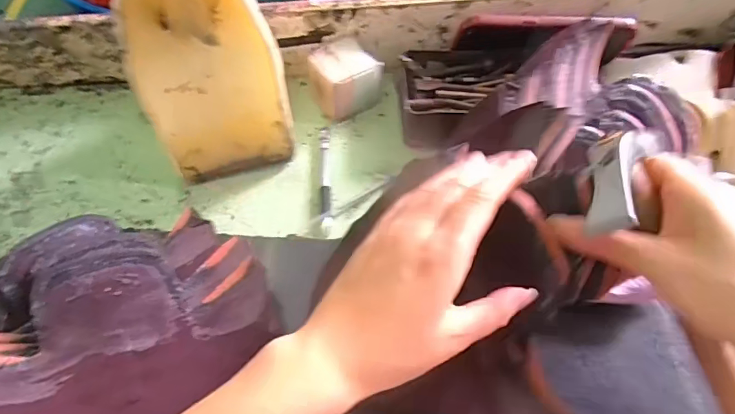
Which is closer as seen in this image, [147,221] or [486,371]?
[486,371]

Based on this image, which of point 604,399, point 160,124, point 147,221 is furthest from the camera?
point 147,221

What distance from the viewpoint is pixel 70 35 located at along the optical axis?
46.5cm

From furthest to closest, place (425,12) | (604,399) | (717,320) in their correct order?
(425,12)
(604,399)
(717,320)

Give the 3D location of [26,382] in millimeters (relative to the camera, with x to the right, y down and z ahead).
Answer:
(-205, 105, 263)

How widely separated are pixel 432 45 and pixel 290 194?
0.228 m

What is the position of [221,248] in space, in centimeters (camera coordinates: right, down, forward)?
(-11.7, 3.3, 36.4)

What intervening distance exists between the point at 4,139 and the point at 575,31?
0.576 m

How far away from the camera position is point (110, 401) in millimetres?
279

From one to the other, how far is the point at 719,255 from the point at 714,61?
338mm

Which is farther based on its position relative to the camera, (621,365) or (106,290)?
(621,365)

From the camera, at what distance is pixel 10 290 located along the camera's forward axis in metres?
0.294

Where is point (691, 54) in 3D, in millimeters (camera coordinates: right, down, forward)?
(312, -148, 484)

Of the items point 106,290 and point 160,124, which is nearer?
point 106,290

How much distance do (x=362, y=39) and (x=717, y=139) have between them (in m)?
0.340

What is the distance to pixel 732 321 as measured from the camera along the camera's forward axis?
0.725 ft

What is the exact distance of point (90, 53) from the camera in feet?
1.587

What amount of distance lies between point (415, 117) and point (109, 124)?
32.3 centimetres

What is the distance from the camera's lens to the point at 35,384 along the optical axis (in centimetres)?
26.5

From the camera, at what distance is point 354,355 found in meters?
0.223

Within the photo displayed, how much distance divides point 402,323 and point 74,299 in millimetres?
210

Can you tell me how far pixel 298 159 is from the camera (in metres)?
0.459

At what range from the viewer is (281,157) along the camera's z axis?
17.78 inches
